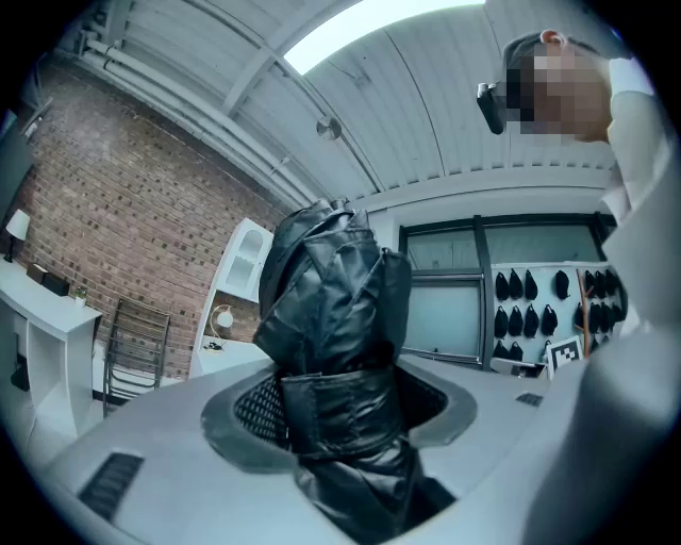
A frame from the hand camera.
(1) how far away is the umbrella from the camera in this shot
Answer in meters.
Solution: 0.08
